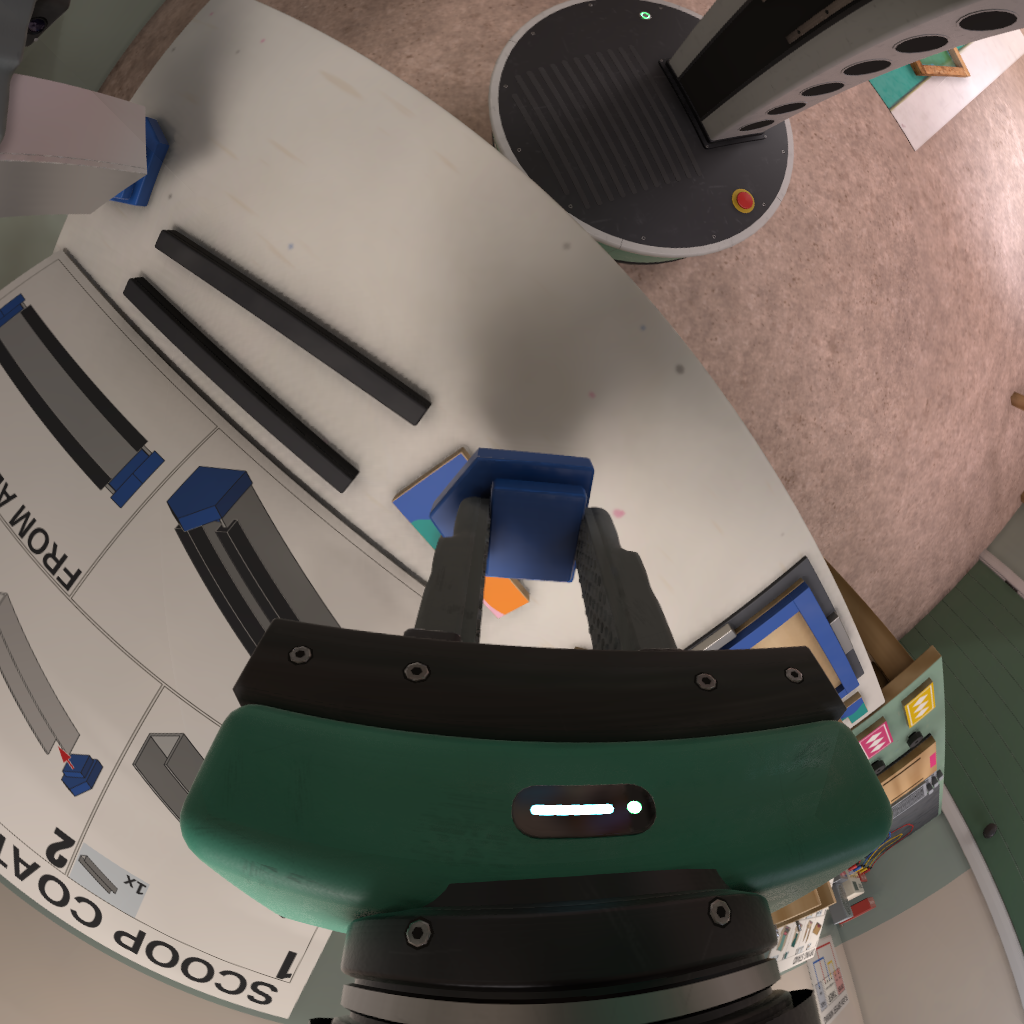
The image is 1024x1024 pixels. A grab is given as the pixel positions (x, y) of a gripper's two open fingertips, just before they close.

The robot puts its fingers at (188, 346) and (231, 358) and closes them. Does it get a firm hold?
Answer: No

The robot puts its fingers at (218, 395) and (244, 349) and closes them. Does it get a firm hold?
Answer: Yes

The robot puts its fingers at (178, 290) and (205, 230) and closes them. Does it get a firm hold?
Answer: No

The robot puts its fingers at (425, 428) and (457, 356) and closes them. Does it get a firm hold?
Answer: No

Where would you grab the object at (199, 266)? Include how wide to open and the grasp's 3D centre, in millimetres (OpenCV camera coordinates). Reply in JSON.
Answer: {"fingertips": [[266, 339], [296, 285]], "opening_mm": 35, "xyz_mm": [-124, -107, 202]}

